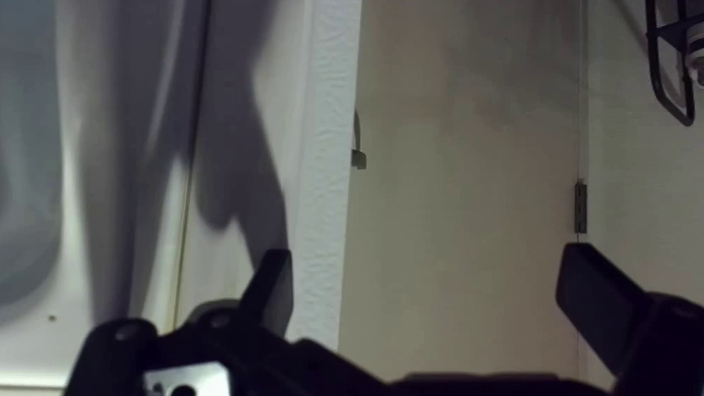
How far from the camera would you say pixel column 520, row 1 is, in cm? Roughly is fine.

122 centimetres.

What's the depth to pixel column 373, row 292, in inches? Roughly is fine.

34 inches.

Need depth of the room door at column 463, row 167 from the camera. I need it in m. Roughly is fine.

1.04 metres.

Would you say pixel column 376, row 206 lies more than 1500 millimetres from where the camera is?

No.

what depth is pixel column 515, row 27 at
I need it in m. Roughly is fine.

1.20 metres.

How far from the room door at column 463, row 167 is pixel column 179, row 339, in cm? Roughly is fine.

97 centimetres.

